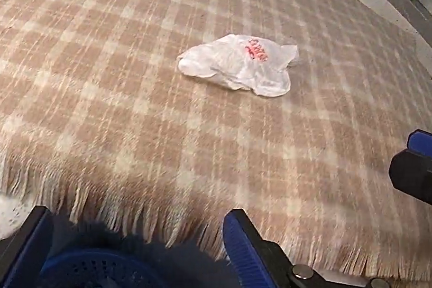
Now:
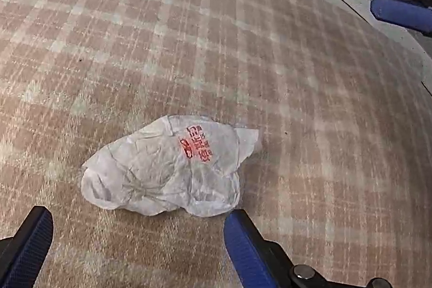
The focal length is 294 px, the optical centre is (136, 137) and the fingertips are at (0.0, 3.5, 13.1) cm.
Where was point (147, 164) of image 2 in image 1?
[225, 58]
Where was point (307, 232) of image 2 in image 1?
[340, 120]
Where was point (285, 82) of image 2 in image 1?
[307, 31]
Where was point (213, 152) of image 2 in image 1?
[268, 56]
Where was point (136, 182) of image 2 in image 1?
[219, 68]
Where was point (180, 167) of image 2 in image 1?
[247, 63]
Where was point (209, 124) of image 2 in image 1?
[263, 40]
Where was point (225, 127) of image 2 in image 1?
[274, 43]
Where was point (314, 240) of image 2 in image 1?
[345, 126]
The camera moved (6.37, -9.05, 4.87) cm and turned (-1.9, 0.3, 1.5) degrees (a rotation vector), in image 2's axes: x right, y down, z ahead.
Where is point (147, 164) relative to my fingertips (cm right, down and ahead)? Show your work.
Match in image 1: (225, 58)
Lens distortion: small
Corrected for the turn = (225, 58) rotated by (1.9, -0.3, -1.5) degrees = (222, 45)
Disparity in y = 45 - 164 = -119 px
Pixels from centre = 45 - 137 = -92 px
Depth = (focal length × move down - pixels from centre × move ahead) / disparity = (294 × (-9.05) - (-92) × 4.87) / (-119) = (-2660.7 - (-448.04)) / (-119) = -2212.66 / (-119) = 18.6 cm
Right of the camera = (x - centre x) × depth / focal length = (147 - 136) × 18.6 / 294 = 0.7 cm
Down from the camera = (y - centre y) × depth / focal length = (164 - 137) × 18.6 / 294 = 1.7 cm
Offset = (right, down, depth) - fingertips = (0.7, 1.7, 18.6) - (0.0, 3.5, 13.1) = (0.7, -1.8, 5.5) cm
Between the fingers? no
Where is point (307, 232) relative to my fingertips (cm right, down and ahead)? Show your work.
Match in image 1: (340, 120)
Lens distortion: too large to triangulate
Depth ≈ 16.6 cm
Right of the camera ≈ 11.6 cm
Down from the camera ≈ 6.4 cm
Offset = (right, down, depth) - fingertips = (11.6, 6.4, 16.6) - (0.0, 3.5, 13.1) = (11.6, 2.9, 3.5) cm
Between the fingers? no
